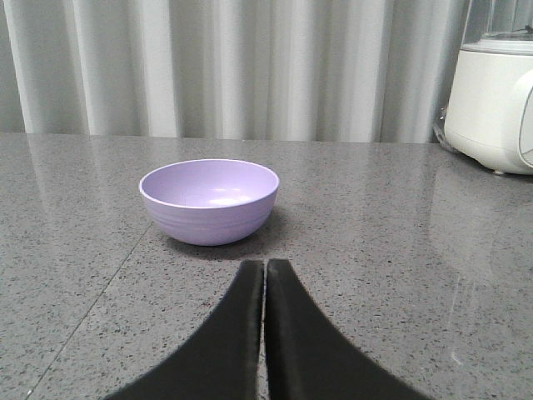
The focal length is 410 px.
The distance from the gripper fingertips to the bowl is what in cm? 22.5cm
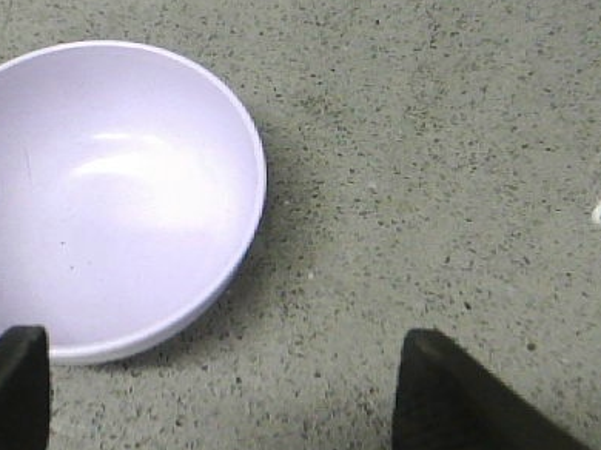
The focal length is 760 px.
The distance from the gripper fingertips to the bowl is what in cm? 21.8cm
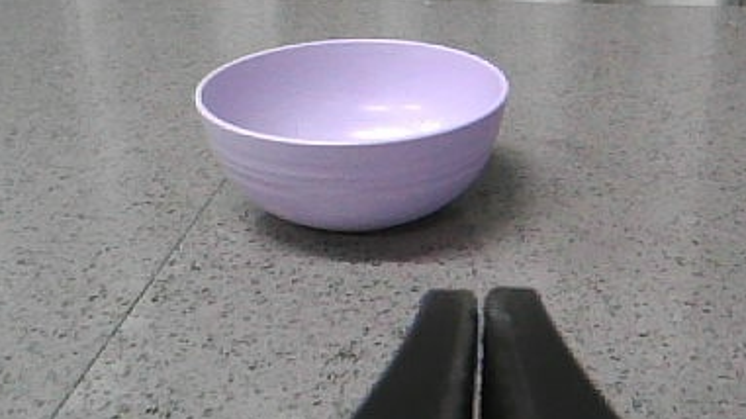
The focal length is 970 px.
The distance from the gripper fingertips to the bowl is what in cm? 24.6cm
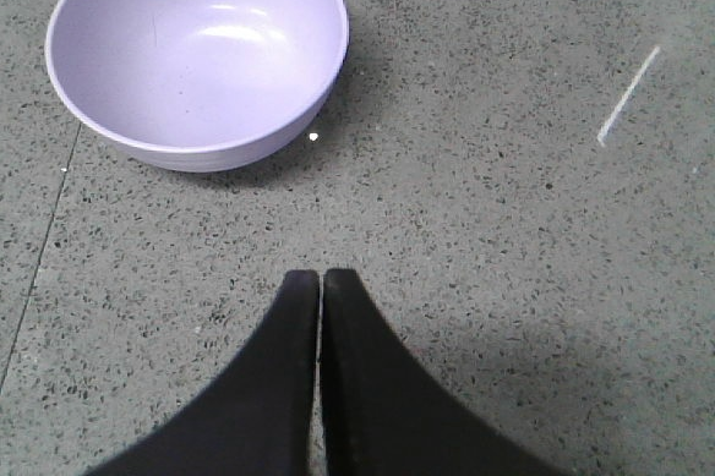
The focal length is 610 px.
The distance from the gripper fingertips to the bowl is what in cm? 23.4cm
